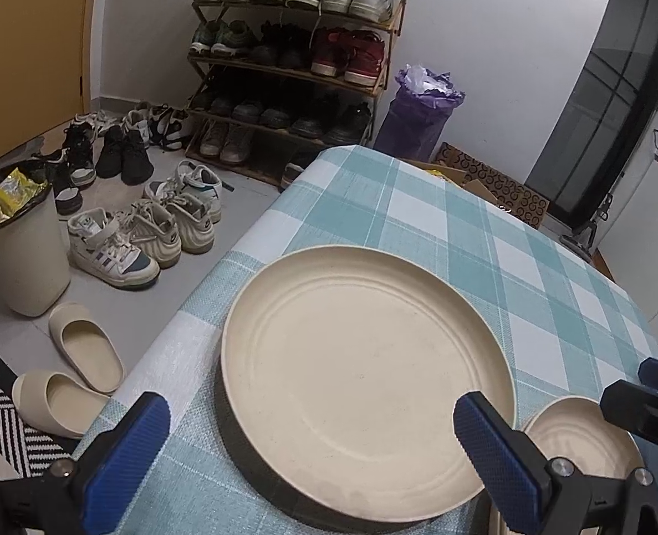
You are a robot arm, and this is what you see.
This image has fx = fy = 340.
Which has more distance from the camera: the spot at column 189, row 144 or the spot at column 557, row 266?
spot at column 189, row 144
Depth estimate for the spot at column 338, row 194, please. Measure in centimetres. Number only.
37.4
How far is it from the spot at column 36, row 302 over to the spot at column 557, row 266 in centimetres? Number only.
101.2
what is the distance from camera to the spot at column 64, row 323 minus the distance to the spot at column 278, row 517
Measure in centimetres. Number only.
40.3
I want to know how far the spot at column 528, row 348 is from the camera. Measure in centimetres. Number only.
27.9
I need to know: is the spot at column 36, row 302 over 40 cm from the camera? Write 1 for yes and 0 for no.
1
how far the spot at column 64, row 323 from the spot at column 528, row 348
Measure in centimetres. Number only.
77.7
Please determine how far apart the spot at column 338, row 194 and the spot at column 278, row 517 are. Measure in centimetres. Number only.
31.7
